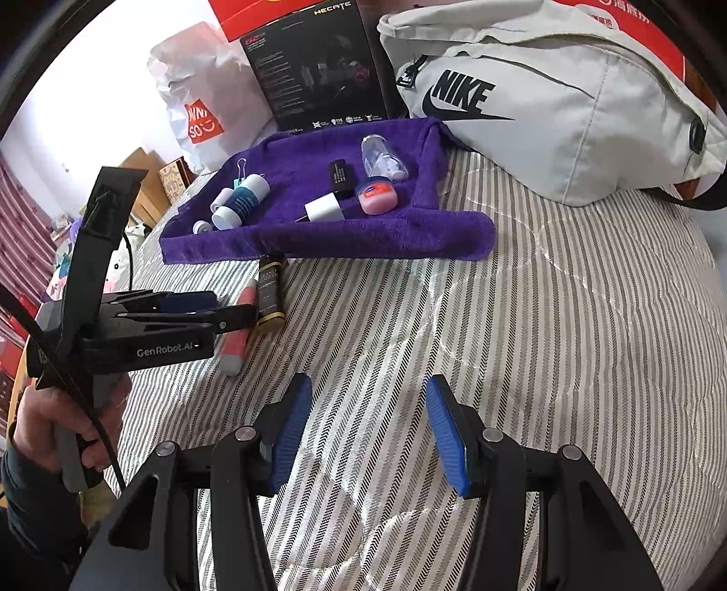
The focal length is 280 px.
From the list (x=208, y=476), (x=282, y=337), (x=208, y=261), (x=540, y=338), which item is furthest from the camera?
(x=208, y=261)

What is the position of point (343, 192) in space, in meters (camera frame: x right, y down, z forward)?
(-0.026, -0.117, 0.263)

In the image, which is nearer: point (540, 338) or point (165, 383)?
point (540, 338)

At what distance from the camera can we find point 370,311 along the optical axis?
197mm

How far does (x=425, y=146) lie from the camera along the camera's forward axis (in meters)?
0.248

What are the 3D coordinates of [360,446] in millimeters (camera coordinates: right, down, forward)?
(-5, 79, 147)

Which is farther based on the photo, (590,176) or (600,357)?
(590,176)

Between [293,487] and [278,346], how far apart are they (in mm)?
101

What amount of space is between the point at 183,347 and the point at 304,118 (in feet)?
1.441

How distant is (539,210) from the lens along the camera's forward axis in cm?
21.1

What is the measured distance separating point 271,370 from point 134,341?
10.0 centimetres

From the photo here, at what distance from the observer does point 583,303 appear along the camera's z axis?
0.516 feet

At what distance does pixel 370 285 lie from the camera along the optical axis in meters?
0.209

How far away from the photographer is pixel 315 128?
0.412 metres

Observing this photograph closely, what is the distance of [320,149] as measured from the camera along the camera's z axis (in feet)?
1.114

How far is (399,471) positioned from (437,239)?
0.146 m

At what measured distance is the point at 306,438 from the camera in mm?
156

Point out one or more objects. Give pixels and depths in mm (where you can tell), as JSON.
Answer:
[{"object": "grey Nike bag", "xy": [545, 114], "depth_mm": 150}, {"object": "pink tin", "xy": [376, 194], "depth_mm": 231}, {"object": "white Miniso bag", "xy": [200, 105], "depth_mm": 303}, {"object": "black box", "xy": [314, 68]}]
